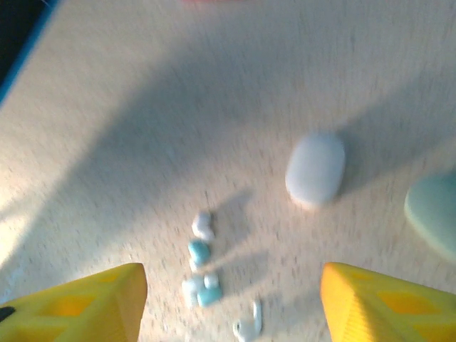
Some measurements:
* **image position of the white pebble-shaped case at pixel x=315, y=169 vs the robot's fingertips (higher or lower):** higher
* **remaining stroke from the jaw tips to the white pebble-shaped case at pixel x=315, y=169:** 0.122 metres
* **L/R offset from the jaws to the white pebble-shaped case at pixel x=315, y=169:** 0.063 metres right
